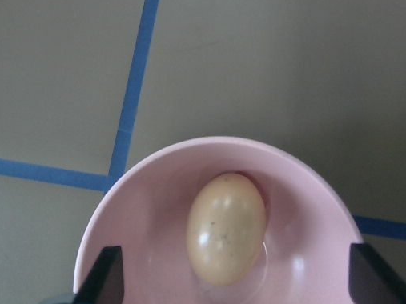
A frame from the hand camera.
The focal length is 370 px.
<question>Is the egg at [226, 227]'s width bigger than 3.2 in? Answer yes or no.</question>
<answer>No</answer>
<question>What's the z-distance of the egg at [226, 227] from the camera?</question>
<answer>19.3 cm</answer>
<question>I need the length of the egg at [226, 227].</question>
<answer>6.0 cm</answer>
